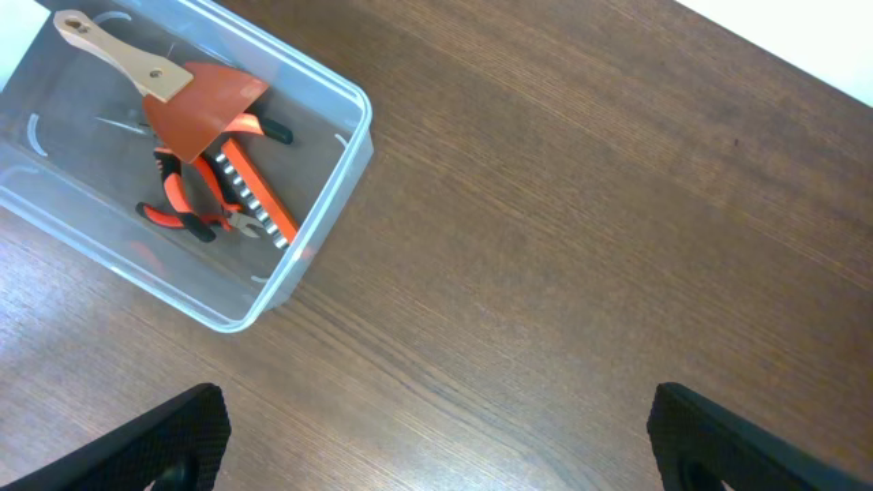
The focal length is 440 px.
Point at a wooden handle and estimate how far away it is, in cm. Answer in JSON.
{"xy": [158, 77], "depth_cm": 36.9}
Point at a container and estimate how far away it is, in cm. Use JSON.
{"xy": [77, 162], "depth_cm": 39.2}
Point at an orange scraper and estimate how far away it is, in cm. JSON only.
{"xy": [201, 94], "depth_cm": 37.1}
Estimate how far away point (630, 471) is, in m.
0.377
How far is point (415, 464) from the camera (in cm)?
37.8
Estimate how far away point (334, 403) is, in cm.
38.1
